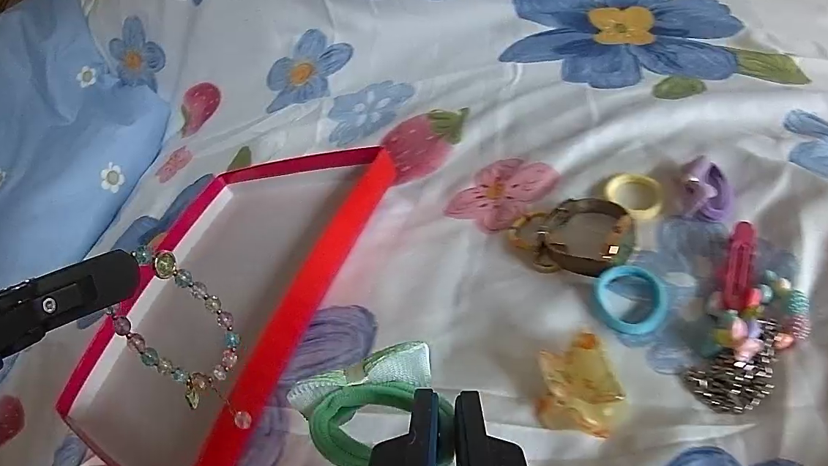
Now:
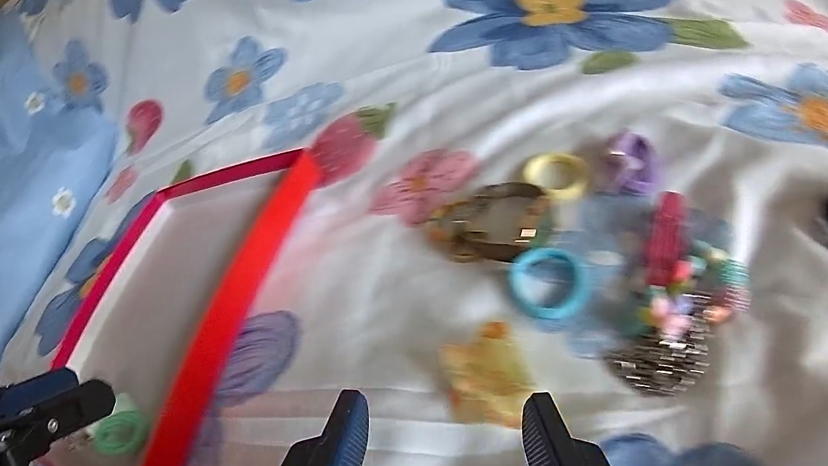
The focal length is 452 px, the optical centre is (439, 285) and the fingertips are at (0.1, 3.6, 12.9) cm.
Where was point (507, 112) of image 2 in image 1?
[584, 129]
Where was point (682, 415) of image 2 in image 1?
[751, 432]
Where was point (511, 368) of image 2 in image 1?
[604, 378]
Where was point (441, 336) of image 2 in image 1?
[526, 343]
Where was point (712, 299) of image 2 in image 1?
[778, 326]
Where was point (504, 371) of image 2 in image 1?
[596, 380]
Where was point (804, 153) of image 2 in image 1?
out of view
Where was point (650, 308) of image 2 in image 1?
[726, 331]
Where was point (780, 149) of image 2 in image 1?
out of view
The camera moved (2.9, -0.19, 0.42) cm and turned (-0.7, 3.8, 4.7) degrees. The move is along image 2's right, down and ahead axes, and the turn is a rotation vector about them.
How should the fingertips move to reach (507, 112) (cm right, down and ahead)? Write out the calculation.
Same point in image 1: (584, 129)
Lens distortion: too large to triangulate
Estimated depth ≈ 32.9 cm
Right of the camera ≈ 5.3 cm
Down from the camera ≈ -13.4 cm
Offset = (right, down, depth) − fingertips = (5.3, -13.4, 32.9) − (0.1, 3.6, 12.9) = (5.2, -17.0, 20.0) cm
Would the fingertips close on that exact spot? no
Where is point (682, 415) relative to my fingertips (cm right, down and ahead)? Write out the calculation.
Same point in image 1: (751, 432)
Lens distortion: too large to triangulate
Estimated depth ≈ 14.8 cm
Right of the camera ≈ 9.2 cm
Down from the camera ≈ 4.9 cm
Offset = (right, down, depth) − fingertips = (9.2, 4.9, 14.8) − (0.1, 3.6, 12.9) = (9.1, 1.3, 1.9) cm
Would the fingertips close on that exact spot? no
